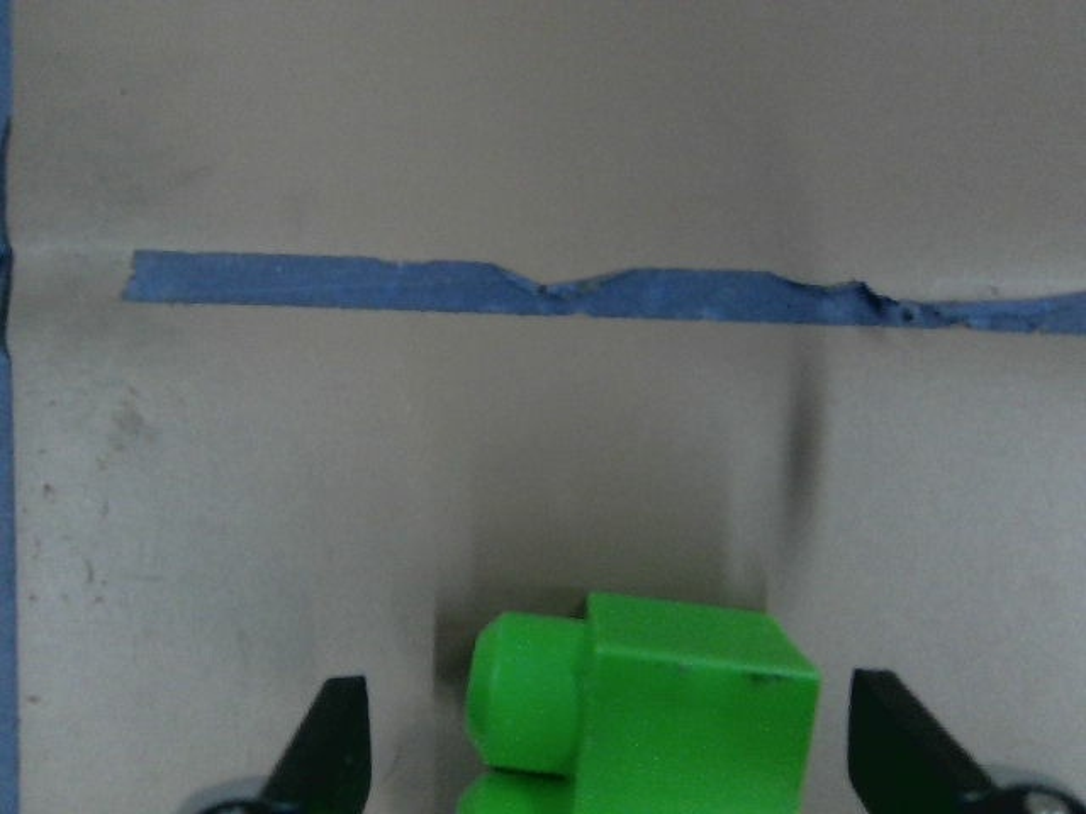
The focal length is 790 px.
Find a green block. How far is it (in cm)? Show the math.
Pixel: (650, 704)
Opposite edges: (467, 703), (815, 703)
Size in pixels = 815 - 467 = 348 px
Real size ≈ 6.0 cm
Distance = focal length × real size / size in pixels = 790 × 6.0 / 348 = 13.6 cm
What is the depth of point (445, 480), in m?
0.16
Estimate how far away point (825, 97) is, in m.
0.15
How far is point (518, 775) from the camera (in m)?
0.15
